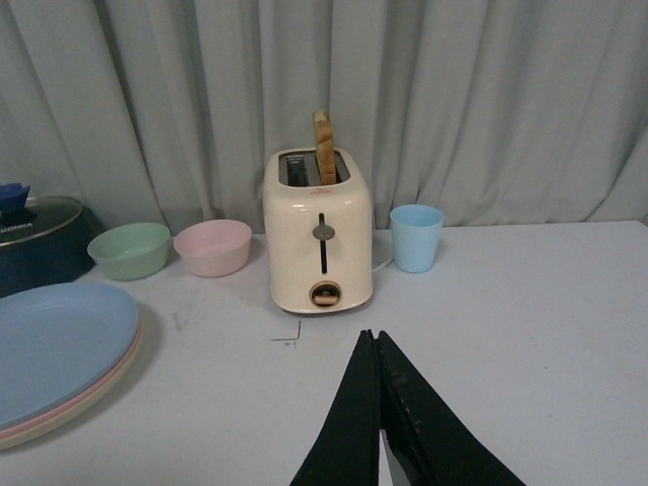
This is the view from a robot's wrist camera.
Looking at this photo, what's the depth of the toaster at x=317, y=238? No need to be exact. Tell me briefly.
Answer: Along the camera's viewing axis, the toaster at x=317, y=238 is 17 in out.
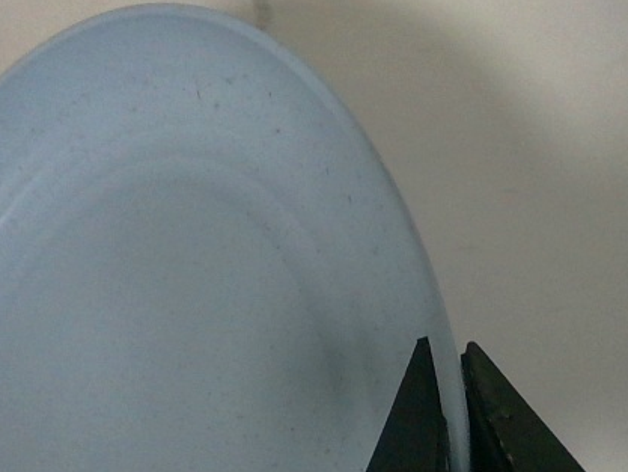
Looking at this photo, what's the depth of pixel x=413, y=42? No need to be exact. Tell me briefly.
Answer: Along the camera's viewing axis, pixel x=413, y=42 is 6 in out.
